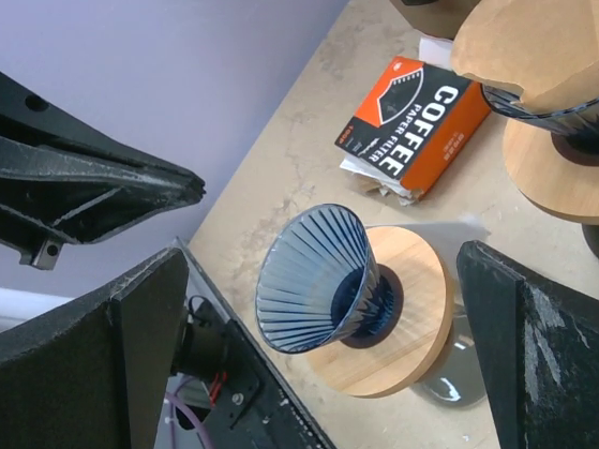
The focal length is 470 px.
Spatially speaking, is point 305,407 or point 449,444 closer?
point 449,444

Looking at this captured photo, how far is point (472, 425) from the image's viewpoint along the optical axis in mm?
369

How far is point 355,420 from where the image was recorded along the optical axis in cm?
44.7

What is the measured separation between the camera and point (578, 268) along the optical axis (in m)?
0.36

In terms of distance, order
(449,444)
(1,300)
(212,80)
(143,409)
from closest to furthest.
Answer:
1. (143,409)
2. (449,444)
3. (1,300)
4. (212,80)

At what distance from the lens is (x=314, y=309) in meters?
0.32

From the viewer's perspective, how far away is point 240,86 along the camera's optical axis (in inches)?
30.98

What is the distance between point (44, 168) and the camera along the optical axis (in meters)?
0.20

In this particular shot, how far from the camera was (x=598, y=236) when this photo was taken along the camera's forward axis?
1.081ft

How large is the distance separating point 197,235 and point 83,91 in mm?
283

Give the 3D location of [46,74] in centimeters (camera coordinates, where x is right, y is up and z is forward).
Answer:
(-34.7, 20.6, 65.3)

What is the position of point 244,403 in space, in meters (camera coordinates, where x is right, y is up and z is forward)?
(-0.064, -0.211, 0.547)

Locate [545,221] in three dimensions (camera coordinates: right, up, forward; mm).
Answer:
(217, 3, 399)

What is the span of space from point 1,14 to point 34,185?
0.52 meters

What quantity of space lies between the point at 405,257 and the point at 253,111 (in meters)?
0.57

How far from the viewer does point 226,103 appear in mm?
788

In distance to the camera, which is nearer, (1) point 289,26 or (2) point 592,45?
(2) point 592,45

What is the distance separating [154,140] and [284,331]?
548 mm

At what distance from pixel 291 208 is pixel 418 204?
21.0cm

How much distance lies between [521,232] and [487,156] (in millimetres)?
97

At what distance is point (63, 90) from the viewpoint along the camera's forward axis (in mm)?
670

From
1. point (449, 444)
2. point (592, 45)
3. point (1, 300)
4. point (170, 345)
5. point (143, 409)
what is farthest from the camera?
point (1, 300)

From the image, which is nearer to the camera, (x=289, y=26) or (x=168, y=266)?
(x=168, y=266)
